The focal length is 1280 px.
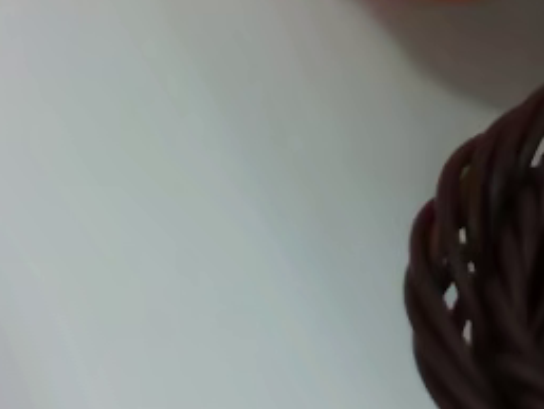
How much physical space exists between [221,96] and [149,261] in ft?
0.144

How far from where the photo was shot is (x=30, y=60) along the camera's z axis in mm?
320

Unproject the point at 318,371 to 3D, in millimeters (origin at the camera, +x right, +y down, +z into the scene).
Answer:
(11, 38, 294)

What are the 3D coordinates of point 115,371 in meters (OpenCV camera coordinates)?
(-0.035, 0.037, 0.297)

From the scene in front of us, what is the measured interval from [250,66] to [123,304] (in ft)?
0.213

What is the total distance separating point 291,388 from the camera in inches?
11.53

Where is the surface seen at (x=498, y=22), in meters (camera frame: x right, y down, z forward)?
(0.057, -0.046, 0.316)

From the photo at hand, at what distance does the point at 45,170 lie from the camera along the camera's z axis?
0.312 m

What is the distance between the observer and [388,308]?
11.68 inches

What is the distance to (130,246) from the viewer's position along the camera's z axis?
30.5 cm

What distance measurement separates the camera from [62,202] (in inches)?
12.18

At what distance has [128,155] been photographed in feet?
1.022

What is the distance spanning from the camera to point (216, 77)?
0.316m

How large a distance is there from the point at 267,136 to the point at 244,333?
1.88 inches

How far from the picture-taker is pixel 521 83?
0.311 metres

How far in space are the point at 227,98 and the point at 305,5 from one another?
0.103 ft

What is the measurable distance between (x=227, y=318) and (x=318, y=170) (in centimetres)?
4.1
